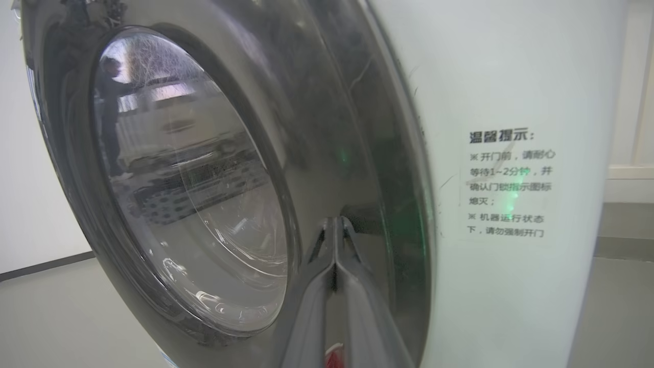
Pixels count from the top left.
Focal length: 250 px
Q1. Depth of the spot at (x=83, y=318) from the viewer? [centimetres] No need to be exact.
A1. It's 91 cm away.

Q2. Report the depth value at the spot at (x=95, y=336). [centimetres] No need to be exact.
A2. The depth is 82 cm.

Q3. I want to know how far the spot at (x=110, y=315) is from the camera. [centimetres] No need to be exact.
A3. Its depth is about 91 cm.

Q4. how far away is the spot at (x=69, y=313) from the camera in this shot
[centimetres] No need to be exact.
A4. I'd say 94 cm.

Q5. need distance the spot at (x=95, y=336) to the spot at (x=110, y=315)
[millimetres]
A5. Around 102 mm, point to point.

